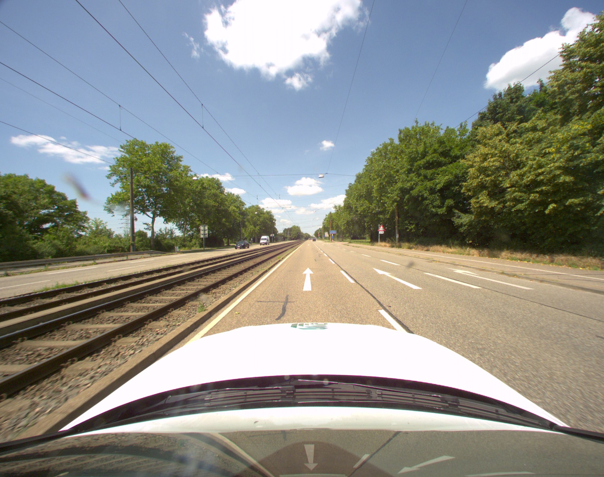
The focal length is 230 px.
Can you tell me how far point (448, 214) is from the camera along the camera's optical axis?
770 inches

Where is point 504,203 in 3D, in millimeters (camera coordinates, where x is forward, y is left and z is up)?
(13096, -11505, 1924)

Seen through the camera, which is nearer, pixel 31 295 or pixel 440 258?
pixel 31 295

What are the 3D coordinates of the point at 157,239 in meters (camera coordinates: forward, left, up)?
(37.16, 24.45, -0.37)

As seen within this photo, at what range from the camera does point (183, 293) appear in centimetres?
673

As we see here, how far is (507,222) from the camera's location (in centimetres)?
1330

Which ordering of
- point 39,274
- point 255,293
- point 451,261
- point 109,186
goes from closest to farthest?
1. point 255,293
2. point 451,261
3. point 39,274
4. point 109,186

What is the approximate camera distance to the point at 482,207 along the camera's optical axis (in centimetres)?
1384

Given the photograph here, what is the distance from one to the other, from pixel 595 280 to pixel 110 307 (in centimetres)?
1358

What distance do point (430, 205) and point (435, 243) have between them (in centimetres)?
462

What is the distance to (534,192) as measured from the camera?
37.8 feet

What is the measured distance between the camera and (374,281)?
25.9ft

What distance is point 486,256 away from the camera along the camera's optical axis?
14.8 metres

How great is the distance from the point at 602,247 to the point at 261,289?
550 inches

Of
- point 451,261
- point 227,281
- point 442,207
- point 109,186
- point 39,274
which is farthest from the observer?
point 109,186

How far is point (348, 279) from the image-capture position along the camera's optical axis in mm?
8386

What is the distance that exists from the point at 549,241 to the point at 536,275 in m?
5.36

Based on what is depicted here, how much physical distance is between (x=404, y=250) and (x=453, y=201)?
25.4 ft

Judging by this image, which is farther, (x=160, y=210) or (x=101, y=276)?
(x=160, y=210)

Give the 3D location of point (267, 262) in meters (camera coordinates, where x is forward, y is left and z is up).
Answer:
(14.92, 2.55, -1.66)

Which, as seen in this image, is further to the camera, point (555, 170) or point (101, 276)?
point (101, 276)

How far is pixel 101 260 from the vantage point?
24.1 meters

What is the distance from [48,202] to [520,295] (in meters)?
71.5
